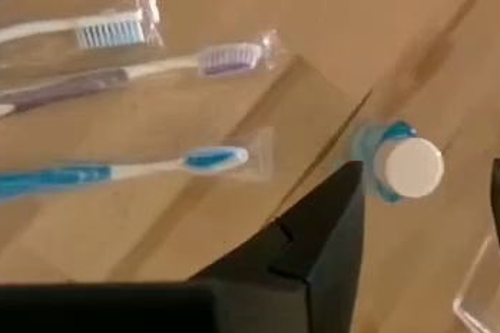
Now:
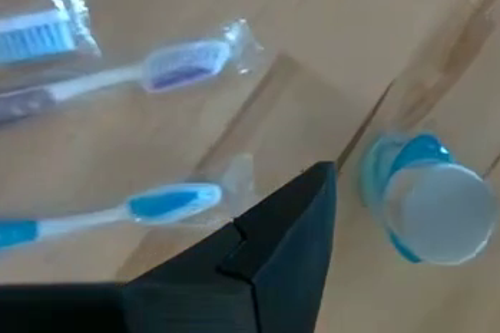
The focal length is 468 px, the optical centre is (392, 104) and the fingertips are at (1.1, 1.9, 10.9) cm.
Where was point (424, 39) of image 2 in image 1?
[402, 53]
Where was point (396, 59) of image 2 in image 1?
[380, 66]
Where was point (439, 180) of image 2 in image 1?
[414, 148]
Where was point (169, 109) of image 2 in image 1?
[213, 91]
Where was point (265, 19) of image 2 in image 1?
[288, 29]
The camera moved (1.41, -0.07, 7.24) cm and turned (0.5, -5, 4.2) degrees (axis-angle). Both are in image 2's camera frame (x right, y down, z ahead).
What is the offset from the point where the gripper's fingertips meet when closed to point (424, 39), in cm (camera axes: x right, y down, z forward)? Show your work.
Match in image 1: (402, 53)
Lens distortion: small
Without the rotation = (402, 53) rotated by (-0.5, 5, -4.2) degrees = (439, 55)
Parallax in y = 55 − 39 = 16 px
Pixels from centre = 55 − 104 = -49 px
Depth = (focal length × move down − pixels from centre × move ahead) ÷ parallax = (468 × (-0.07) − (-49) × 7.24) ÷ 16 = (-32.76 − (-354.76)) ÷ 16 = 322 ÷ 16 = 20.1 cm
Right of the camera = (x − centre x) × depth ÷ focal length = (424 − 392) × 20.1 ÷ 468 = 1.4 cm
Down from the camera = (y − centre y) × depth ÷ focal length = (39 − 104) × 20.1 ÷ 468 = -2.8 cm
From the fingertips = (right, down, depth) − fingertips = (1.4, -2.8, 20.1) − (1.1, 1.9, 10.9) = (0.3, -4.7, 9.2) cm
Between the fingers? no
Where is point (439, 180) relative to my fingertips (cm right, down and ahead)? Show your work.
Match in image 1: (414, 148)
Lens distortion: small
Without the rotation = (414, 148) rotated by (-0.5, 5, -4.2) degrees = (459, 149)
Parallax in y = 149 − 180 = -31 px
Pixels from centre = 149 − 104 = 45 px
Depth = (focal length × move down − pixels from centre × move ahead) ÷ parallax = (468 × (-0.07) − 45 × 7.24) ÷ (-31) = (-32.76 − 325.8) ÷ (-31) = -358.56 ÷ (-31) = 11.6 cm
Right of the camera = (x − centre x) × depth ÷ focal length = (439 − 392) × 11.6 ÷ 468 = 1.2 cm
Down from the camera = (y − centre y) × depth ÷ focal length = (180 − 104) × 11.6 ÷ 468 = 1.9 cm
From the fingertips = (right, down, depth) − fingertips = (1.2, 1.9, 11.6) − (1.1, 1.9, 10.9) = (0.1, 0.0, 0.7) cm
Between the fingers? maybe
